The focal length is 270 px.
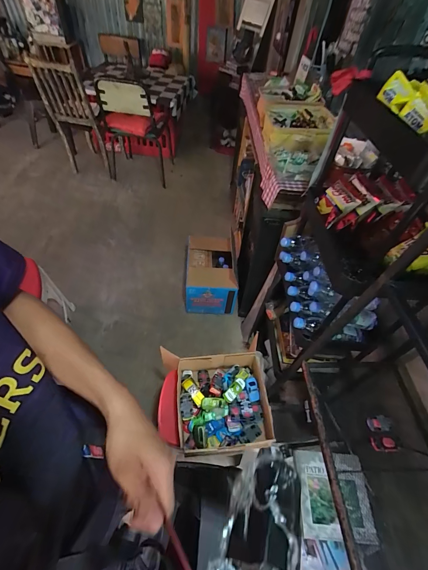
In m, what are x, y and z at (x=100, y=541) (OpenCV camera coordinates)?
(-0.160, 0.362, 0.385)

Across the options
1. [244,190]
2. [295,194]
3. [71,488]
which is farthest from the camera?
[244,190]

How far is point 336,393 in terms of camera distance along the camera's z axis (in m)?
1.12

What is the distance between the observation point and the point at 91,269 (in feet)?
5.65

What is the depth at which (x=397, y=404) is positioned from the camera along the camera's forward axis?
863mm

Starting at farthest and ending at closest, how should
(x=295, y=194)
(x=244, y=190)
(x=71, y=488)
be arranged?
(x=244, y=190)
(x=295, y=194)
(x=71, y=488)

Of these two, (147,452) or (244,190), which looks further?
(244,190)

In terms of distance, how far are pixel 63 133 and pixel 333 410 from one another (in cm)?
242.3

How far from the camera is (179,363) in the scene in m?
0.89

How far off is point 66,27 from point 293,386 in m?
2.88

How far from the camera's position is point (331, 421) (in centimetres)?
112.1

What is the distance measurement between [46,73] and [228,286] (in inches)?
63.80

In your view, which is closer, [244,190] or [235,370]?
[235,370]

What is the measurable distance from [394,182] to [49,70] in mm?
1913

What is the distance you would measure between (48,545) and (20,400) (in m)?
0.16

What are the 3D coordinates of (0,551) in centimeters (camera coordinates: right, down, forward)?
(-20.2, 25.2, 25.8)

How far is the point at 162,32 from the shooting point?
200.3 cm

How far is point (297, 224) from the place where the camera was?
1.00 metres

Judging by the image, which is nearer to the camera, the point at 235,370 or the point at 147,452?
the point at 147,452

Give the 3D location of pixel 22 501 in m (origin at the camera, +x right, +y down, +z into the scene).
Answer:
(-0.194, 0.220, 0.278)

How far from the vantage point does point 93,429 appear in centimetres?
40.4

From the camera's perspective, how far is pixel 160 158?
235.7 cm

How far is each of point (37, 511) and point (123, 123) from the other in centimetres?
202.1
